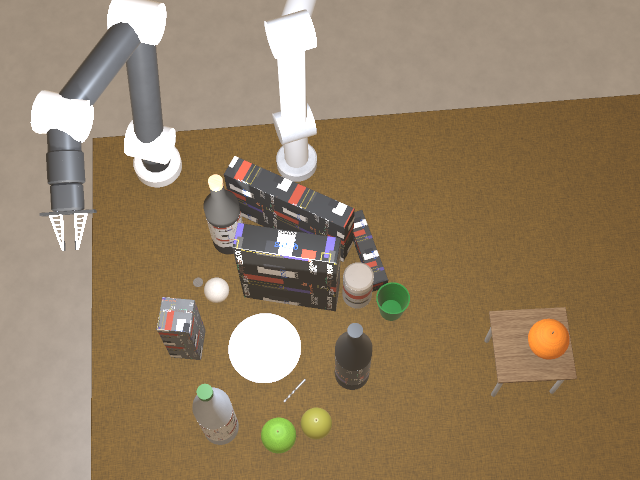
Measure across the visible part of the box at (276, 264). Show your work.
Real span ≈ 21.6 cm
Opposite edges: (235, 259), (339, 274)
Span in pixels = sqrt((339 - 235)^2 + (274 - 259)^2) = 105 px
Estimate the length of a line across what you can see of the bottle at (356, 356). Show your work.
Real span ≈ 7.2 cm
Opposite edges: (335, 356), (371, 356)
Span in pixels = 371 - 335 = 36 px
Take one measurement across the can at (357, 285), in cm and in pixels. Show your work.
Real span ≈ 6.2 cm
Opposite edges: (343, 285), (372, 285)
Span in pixels = 372 - 343 = 29 px
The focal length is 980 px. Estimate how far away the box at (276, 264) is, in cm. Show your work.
Distance = focal length * real span / span in pixels = 980 * 21.6 / 105 = 201.6 cm
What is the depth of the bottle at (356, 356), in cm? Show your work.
Distance = focal length * real span / span in pixels = 980 * 7.2 / 36 = 196.0 cm
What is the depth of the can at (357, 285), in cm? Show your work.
Distance = focal length * real span / span in pixels = 980 * 6.2 / 29 = 209.5 cm
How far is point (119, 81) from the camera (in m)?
3.164
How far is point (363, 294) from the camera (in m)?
2.131
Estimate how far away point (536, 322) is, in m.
1.984
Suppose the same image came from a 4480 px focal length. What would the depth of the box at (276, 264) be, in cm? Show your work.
Distance = focal length * real span / span in pixels = 4480 * 21.6 / 105 = 921.6 cm
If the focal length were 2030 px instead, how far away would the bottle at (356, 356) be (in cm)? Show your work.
Distance = focal length * real span / span in pixels = 2030 * 7.2 / 36 = 406.0 cm
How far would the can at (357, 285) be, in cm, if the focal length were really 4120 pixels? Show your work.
Distance = focal length * real span / span in pixels = 4120 * 6.2 / 29 = 880.8 cm
